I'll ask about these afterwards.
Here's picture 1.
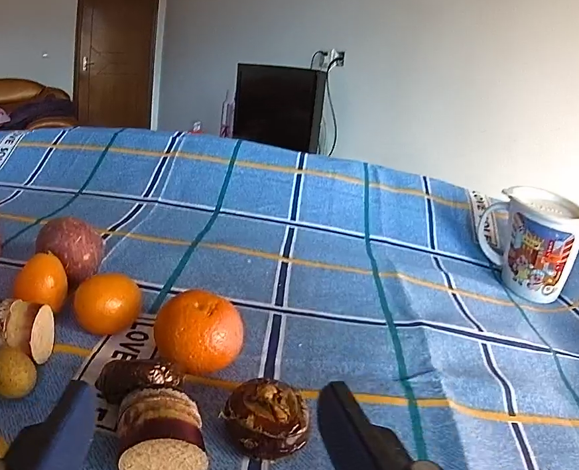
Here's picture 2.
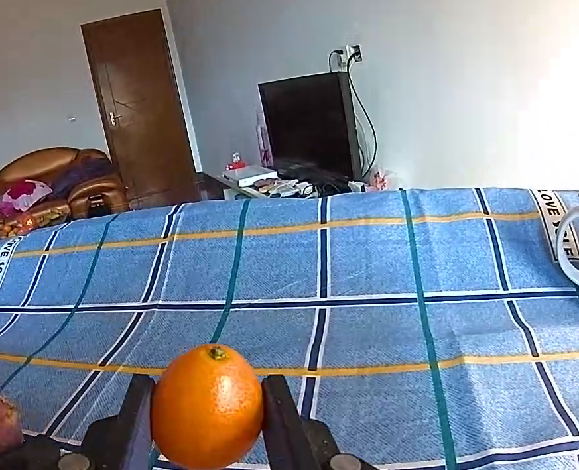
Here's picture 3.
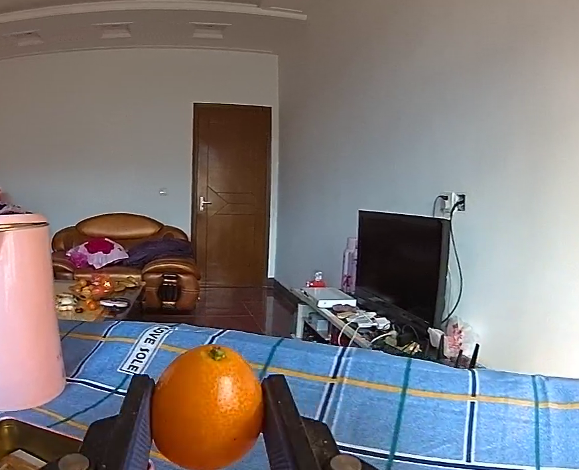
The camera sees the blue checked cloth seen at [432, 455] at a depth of 33cm.
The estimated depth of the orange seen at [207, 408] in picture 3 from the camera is 9cm.
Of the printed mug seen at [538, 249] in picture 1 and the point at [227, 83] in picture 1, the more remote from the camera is the point at [227, 83] in picture 1.
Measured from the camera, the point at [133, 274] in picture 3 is 301cm away.
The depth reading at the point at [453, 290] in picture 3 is 167cm.
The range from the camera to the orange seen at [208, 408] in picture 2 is 9cm.
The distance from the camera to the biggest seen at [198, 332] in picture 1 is 19cm.
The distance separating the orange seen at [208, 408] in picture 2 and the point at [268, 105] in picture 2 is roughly 211cm.
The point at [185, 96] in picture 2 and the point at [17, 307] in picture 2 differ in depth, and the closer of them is the point at [17, 307] in picture 2.
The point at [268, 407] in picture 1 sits 16cm from the camera.
